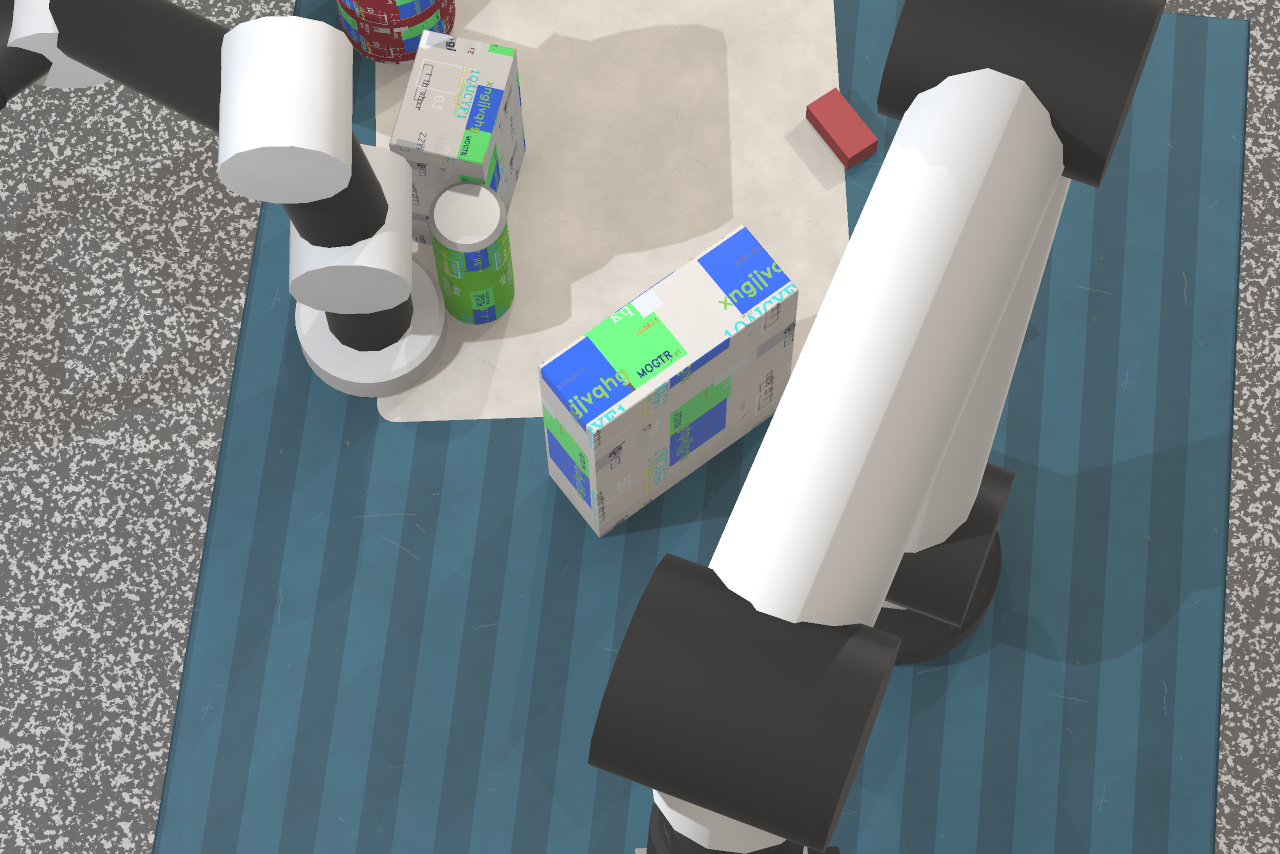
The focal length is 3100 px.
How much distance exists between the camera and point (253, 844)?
6.830 feet

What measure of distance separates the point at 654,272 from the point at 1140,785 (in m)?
0.501

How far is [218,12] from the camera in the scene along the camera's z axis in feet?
10.716

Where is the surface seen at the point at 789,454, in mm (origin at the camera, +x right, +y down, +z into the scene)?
(71, 13, 1476)

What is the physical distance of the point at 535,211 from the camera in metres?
2.249

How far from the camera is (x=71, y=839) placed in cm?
294.7

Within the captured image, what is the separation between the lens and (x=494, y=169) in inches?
84.38

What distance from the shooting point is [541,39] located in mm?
2299

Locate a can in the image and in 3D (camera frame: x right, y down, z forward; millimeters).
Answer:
[472,252], at (-113, -118, 2096)

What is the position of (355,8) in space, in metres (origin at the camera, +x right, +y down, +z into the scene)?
(-0.204, -0.300, 2.221)

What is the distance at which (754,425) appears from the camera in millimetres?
2181

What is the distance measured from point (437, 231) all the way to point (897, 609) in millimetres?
403

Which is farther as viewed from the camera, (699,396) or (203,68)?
(699,396)

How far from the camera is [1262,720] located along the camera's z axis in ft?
9.775

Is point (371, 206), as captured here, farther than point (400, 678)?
No

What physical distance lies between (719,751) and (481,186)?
30.01 inches

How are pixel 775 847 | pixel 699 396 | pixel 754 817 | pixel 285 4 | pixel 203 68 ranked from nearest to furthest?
pixel 754 817 < pixel 775 847 < pixel 203 68 < pixel 699 396 < pixel 285 4

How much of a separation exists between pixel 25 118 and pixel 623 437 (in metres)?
1.402

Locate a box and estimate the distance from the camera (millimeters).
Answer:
(668,380), 1982 millimeters
